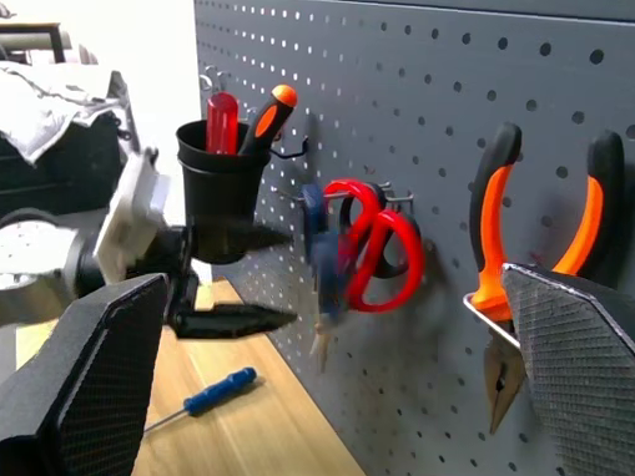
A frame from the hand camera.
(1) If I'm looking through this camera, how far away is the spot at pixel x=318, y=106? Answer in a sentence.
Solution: It's about 0.392 meters away.
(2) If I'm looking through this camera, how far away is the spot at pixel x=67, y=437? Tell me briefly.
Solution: Approximately 0.059 meters.
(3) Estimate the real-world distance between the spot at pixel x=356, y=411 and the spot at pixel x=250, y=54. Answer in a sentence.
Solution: That's roughly 0.357 meters.
